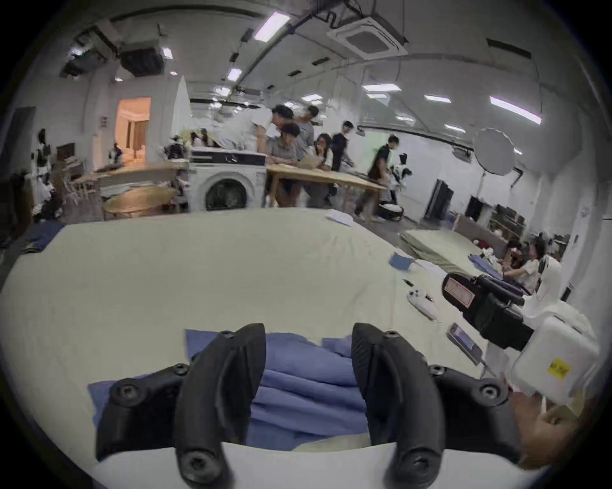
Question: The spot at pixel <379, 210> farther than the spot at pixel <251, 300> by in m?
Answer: 3.342m

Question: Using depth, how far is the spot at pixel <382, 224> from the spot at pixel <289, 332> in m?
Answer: 3.396m

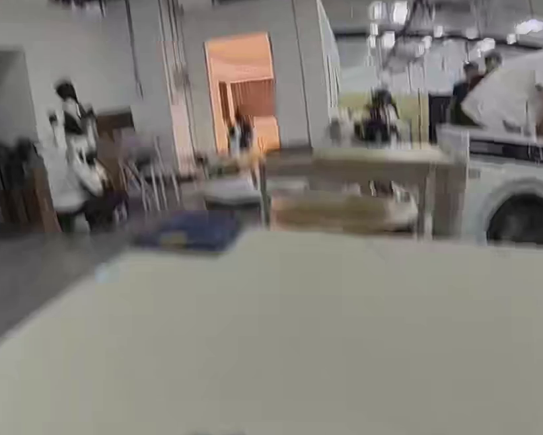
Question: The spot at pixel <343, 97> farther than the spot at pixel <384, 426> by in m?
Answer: 7.067m

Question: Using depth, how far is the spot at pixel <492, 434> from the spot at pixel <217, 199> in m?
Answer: 3.800m

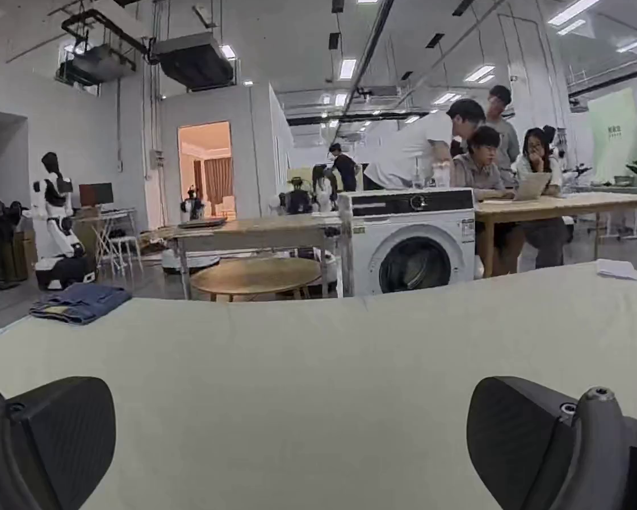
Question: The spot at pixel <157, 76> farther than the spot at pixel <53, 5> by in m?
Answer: 2.183m

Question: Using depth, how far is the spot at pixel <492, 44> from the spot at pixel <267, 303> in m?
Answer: 8.008m

